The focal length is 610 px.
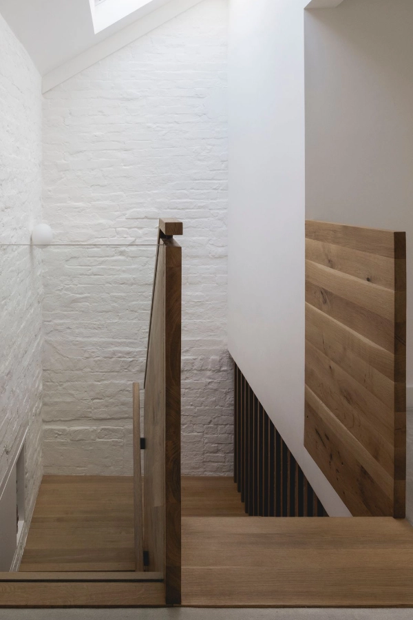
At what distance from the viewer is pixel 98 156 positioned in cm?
471

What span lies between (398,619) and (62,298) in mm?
1187

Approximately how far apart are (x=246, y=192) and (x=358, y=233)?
220cm

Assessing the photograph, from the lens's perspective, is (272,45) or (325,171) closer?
(325,171)

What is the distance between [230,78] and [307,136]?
2.26 m

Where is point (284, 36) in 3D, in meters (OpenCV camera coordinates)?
(0.38, -1.32, 2.92)

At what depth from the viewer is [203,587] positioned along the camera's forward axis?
1.43m

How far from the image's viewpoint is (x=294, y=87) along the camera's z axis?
276cm

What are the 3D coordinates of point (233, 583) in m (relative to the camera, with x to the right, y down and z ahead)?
(0.07, 0.65, 1.45)

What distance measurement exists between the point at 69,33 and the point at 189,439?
3.19 m

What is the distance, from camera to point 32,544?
1.94 metres

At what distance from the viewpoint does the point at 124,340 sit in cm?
179

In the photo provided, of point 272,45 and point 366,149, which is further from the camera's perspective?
point 272,45

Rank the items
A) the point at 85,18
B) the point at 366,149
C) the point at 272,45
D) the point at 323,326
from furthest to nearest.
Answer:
the point at 85,18
the point at 272,45
the point at 366,149
the point at 323,326

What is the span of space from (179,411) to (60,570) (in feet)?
2.85

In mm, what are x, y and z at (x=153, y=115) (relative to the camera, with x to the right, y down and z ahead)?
(-408, -1508, 4703)

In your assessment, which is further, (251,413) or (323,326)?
(251,413)

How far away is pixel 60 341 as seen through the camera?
5.90 feet

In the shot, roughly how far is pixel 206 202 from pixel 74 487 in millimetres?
3255

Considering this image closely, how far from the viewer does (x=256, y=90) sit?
3656 millimetres

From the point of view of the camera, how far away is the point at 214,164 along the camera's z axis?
4793 mm

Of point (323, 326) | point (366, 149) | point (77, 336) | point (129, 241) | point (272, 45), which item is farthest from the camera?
point (129, 241)

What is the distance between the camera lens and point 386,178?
2773 millimetres
